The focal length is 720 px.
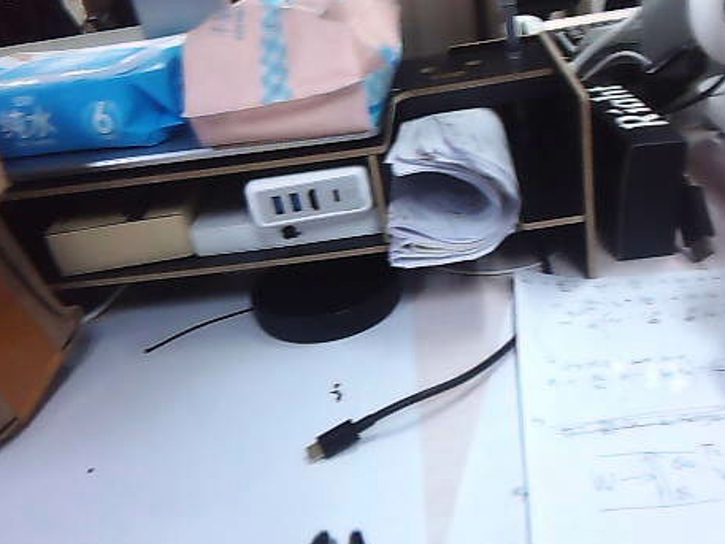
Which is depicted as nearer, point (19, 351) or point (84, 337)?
point (19, 351)

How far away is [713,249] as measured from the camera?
1.470ft

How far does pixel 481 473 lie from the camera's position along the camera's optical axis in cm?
32.5

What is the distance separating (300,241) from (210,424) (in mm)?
135

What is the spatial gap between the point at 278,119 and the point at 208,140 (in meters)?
0.045

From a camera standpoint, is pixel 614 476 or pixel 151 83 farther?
pixel 151 83

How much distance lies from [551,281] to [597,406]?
0.125 meters

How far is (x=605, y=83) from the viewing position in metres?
0.635

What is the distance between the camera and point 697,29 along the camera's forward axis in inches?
20.32

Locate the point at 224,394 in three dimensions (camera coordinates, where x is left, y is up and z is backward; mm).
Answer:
(78, -69, -418)

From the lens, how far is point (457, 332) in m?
0.431

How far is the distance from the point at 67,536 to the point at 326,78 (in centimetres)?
26.4

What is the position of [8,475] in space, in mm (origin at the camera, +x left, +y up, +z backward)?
(183, -105, -391)

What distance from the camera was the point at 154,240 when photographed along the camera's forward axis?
48.3 centimetres

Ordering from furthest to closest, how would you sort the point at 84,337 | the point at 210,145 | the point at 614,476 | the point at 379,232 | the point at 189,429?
the point at 84,337, the point at 379,232, the point at 210,145, the point at 189,429, the point at 614,476

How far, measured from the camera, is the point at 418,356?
16.39 inches

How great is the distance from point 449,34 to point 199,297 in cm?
30.1

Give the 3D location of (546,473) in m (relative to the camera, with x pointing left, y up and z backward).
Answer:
(-0.081, -0.089, -0.316)

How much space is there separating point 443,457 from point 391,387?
0.063m

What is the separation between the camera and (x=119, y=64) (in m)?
0.476

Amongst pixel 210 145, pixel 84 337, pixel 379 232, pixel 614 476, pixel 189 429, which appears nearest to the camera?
pixel 614 476

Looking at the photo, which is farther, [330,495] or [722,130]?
[722,130]

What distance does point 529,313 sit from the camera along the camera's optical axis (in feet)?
1.411
